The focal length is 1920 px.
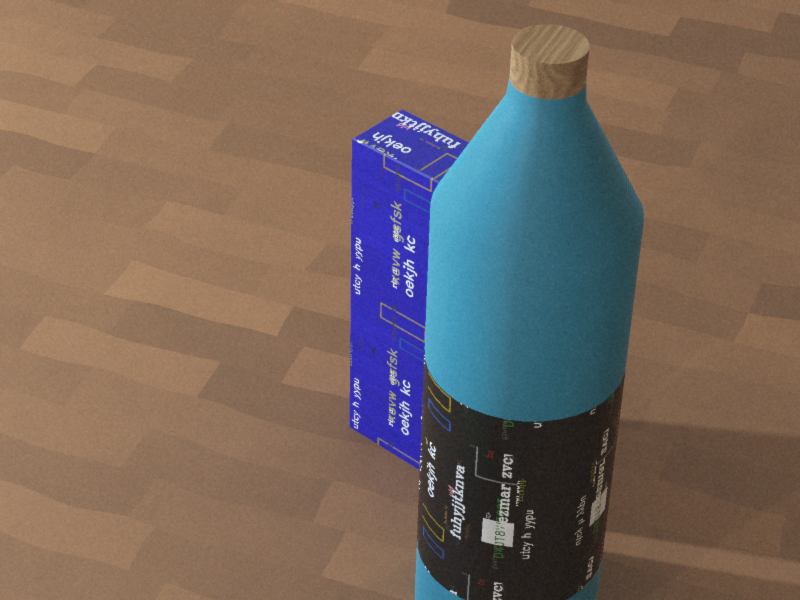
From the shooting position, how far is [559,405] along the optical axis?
0.800m

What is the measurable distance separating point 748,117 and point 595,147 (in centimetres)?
55.1

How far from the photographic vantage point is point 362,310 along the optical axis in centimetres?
97.3

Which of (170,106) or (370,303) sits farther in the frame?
(170,106)

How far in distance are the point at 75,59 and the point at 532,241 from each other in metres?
0.646

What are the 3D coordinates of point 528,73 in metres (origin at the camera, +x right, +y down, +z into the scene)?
(0.049, -0.087, 0.736)

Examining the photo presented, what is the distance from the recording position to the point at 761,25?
1.378 meters

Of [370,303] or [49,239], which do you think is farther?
[49,239]

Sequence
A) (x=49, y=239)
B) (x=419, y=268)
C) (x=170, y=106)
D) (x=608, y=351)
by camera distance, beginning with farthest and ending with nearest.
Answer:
1. (x=170, y=106)
2. (x=49, y=239)
3. (x=419, y=268)
4. (x=608, y=351)

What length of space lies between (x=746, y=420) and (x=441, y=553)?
0.797ft

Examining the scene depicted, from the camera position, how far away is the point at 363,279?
0.960 m

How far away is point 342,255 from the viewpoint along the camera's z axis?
3.774 ft

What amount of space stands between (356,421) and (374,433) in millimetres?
13

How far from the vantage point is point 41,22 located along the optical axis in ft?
4.457

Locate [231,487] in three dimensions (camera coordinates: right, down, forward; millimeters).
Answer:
(-87, 97, 991)

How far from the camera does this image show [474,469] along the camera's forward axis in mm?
828

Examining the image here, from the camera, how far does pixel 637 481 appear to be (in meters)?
1.001

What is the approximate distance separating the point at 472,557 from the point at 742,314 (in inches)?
12.67

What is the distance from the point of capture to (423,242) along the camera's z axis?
0.915 m

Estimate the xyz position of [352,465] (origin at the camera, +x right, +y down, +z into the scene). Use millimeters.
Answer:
(-25, 87, 1006)

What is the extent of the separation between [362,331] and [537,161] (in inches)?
9.99

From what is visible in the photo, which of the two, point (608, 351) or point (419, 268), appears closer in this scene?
point (608, 351)

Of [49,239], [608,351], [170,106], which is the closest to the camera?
[608,351]
